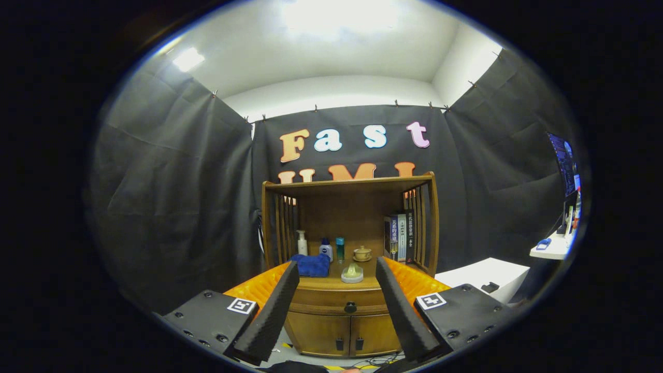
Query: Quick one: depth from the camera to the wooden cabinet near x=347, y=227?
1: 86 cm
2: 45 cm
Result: 1
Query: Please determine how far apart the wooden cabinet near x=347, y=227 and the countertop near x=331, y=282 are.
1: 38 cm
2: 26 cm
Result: 1
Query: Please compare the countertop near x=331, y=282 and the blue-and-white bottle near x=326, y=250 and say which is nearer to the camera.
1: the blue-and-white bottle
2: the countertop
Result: 2
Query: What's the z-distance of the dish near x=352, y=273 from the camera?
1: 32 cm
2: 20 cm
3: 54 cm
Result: 3
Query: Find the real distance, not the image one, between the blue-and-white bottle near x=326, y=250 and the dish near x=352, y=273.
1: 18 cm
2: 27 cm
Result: 2
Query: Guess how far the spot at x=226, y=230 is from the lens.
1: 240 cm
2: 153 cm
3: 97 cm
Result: 3
